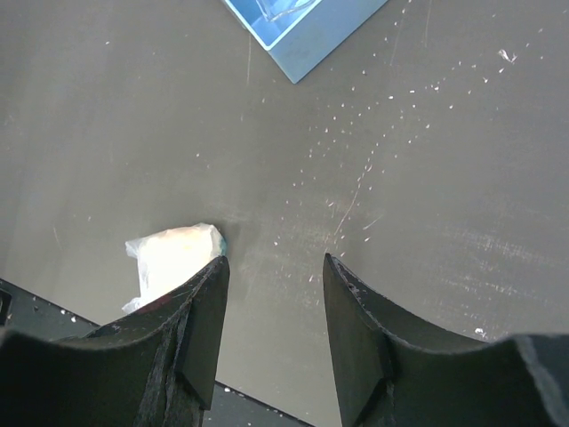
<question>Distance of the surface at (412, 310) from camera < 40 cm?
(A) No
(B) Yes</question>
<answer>(B)</answer>
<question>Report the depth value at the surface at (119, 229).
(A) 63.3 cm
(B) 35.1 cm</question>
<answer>(B)</answer>
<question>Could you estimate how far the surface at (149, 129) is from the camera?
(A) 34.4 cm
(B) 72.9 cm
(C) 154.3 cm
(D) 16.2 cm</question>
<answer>(A)</answer>
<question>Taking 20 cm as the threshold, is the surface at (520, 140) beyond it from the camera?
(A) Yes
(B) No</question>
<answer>(A)</answer>
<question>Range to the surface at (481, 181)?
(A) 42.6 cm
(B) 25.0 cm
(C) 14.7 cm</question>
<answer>(B)</answer>
